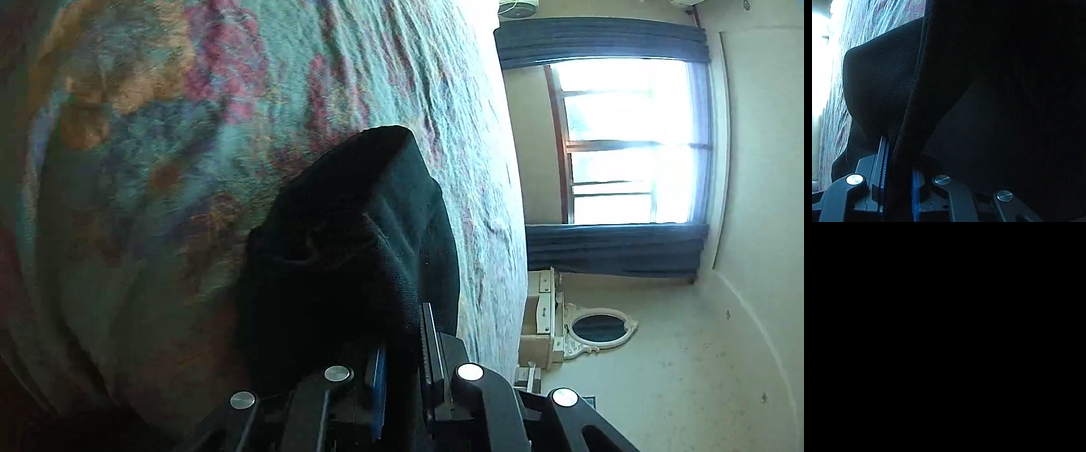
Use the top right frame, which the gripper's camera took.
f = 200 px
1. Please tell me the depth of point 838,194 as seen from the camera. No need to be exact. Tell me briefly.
About 0.07 m.
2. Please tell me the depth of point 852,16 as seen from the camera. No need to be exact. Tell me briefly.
About 0.69 m.
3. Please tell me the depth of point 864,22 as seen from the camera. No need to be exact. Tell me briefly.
About 0.50 m.
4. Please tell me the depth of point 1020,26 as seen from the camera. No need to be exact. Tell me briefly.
About 0.13 m.
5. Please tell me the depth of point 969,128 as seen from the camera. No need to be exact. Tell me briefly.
About 0.16 m.
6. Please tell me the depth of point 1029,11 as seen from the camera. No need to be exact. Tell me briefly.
About 0.12 m.
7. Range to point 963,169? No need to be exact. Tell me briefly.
0.16 m or so.
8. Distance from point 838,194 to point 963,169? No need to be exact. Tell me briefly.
About 0.11 m apart.
